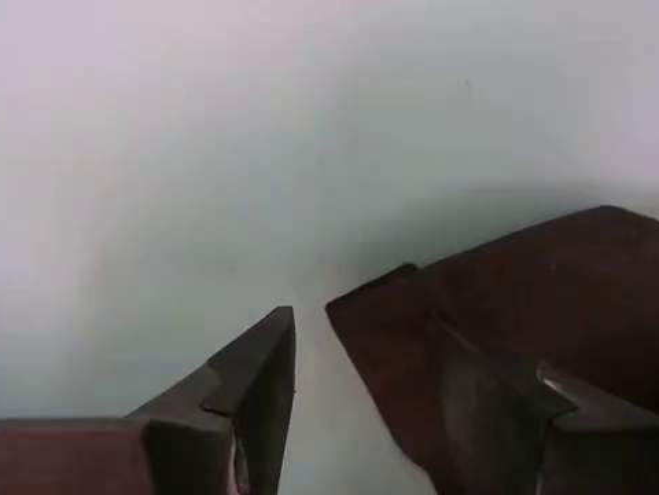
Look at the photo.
[request] I'd like the distance from the camera to point (489,421). A rough figure will do. Tell me briefly.
[reply] From the viewpoint of this photo, point (489,421) is 7 cm away.
[request] Check if point (61,189) is closer to camera than point (449,475). Write 1 for yes and 0 for no.
[reply] 1
[request] Please verify whether the lens is less than 8 cm from point (559,223). Write 1 for yes and 0 for no.
[reply] 0
[request] I need to know if point (363,167) is closer than 30 cm to the camera. Write 1 for yes and 0 for no.
[reply] 1
[request] depth of point (429,264)
A rough figure will do. Tell me briefly.
[reply] Point (429,264) is at a depth of 12 cm.
